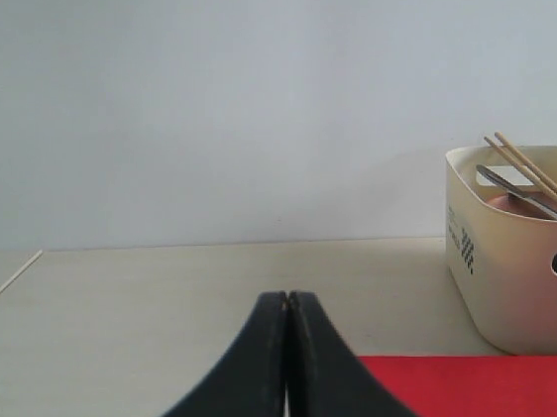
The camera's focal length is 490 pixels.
the point at x=515, y=161 z distance from camera - 596 mm
the point at x=363, y=155 ↔ the point at x=358, y=85 distance - 94 mm
depth to the point at x=233, y=251 - 694 mm
sensor-to-point at x=250, y=258 distance - 671 mm
camera depth of the point at x=200, y=243 - 720 mm
depth of the point at x=363, y=155 - 657 mm
distance from camera to the point at x=210, y=395 - 73 mm
